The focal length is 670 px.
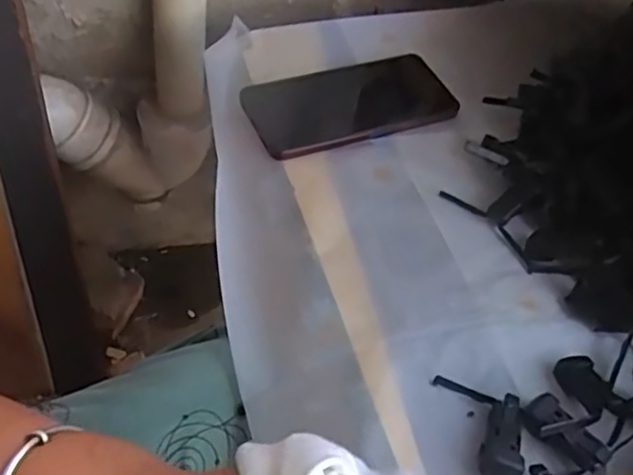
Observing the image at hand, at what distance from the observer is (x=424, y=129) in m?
0.525

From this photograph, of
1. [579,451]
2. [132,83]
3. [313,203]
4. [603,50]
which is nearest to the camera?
[579,451]

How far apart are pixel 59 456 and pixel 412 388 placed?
0.201 meters

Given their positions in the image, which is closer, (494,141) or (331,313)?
(331,313)

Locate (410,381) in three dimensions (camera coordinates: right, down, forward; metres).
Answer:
(0.054, 0.084, 0.386)

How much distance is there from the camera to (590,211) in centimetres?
46.3

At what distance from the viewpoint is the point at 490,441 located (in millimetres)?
358

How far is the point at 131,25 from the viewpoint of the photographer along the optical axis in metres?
0.662

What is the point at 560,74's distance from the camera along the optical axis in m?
0.539

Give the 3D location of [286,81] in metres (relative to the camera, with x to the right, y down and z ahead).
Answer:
(-0.024, -0.126, 0.536)

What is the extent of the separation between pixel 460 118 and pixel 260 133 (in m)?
0.165

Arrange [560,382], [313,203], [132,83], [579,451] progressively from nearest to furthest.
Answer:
[579,451], [560,382], [313,203], [132,83]

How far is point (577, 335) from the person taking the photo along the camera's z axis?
416mm

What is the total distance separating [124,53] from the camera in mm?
686

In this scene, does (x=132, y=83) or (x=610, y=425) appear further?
(x=132, y=83)

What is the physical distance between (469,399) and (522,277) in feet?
0.337

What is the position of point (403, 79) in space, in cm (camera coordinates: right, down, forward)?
(7.3, -13.2, 55.3)

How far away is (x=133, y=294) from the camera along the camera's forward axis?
0.892m

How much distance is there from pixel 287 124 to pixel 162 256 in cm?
51.8

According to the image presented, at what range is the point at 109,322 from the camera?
842 mm

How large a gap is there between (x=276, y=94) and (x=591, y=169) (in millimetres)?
241

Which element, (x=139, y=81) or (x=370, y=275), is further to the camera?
(x=139, y=81)

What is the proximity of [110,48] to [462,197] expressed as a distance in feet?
1.335
